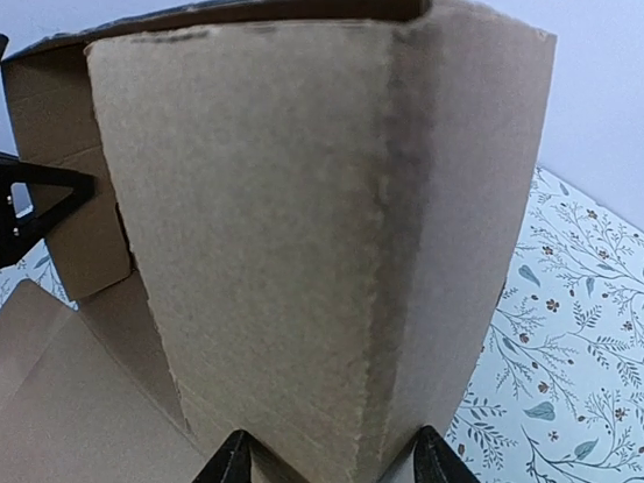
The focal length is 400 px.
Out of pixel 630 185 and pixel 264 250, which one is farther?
pixel 630 185

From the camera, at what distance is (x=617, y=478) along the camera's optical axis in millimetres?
252

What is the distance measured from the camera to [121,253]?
10.78 inches

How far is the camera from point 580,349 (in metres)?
0.34

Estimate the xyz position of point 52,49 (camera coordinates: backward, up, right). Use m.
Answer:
(-0.172, 0.109, -0.154)

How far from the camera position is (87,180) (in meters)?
0.23

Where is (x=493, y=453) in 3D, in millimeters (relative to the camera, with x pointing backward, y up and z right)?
(-287, -182, 147)

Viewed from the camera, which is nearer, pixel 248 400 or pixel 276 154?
pixel 276 154

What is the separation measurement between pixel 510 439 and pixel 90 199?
15.20 inches

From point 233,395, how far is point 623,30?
54.8 centimetres

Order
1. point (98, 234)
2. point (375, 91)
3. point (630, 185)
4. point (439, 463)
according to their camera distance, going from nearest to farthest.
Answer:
point (375, 91)
point (439, 463)
point (98, 234)
point (630, 185)

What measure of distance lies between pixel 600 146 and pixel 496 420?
402mm

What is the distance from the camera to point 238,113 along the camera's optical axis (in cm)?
5.0

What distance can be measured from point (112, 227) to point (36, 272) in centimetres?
25.4

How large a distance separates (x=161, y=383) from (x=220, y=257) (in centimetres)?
20.9

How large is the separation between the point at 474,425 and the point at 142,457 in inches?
10.47

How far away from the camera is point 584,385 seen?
1.047ft

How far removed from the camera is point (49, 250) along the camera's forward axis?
233 mm

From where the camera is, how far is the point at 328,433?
69 mm

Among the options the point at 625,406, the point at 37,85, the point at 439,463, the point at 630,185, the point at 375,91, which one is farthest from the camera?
the point at 630,185

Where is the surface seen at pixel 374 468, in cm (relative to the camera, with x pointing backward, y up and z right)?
(-7.2, -4.6, 1.1)

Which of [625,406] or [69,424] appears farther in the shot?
[625,406]

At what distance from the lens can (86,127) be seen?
0.725 feet
